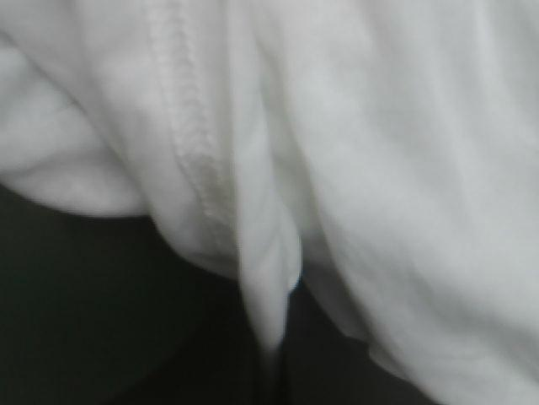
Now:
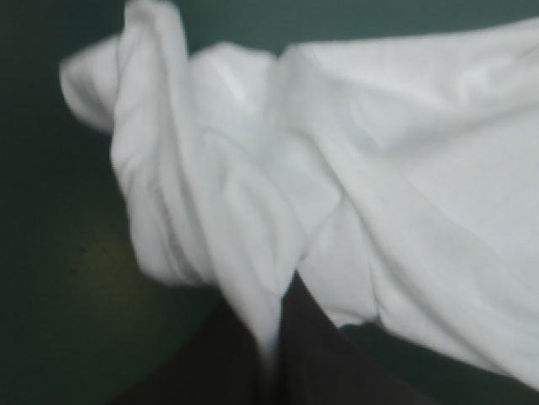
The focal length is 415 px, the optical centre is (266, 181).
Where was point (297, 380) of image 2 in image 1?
on the gripper
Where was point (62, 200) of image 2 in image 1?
out of view
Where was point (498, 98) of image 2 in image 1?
out of view
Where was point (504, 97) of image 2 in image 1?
out of view
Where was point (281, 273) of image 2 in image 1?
moved
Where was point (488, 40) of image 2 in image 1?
out of view
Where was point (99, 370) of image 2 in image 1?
out of view
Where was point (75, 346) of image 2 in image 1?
out of view
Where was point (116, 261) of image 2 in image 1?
out of view
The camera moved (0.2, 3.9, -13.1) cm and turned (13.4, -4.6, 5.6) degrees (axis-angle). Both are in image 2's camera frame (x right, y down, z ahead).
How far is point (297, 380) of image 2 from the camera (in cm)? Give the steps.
Same point in image 1: it moves with the camera, so can't triangulate
Estimated depth ≈ 6.5 cm
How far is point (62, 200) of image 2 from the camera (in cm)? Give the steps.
Same point in image 1: out of view, so can't triangulate
Estimated depth ≈ 23.8 cm
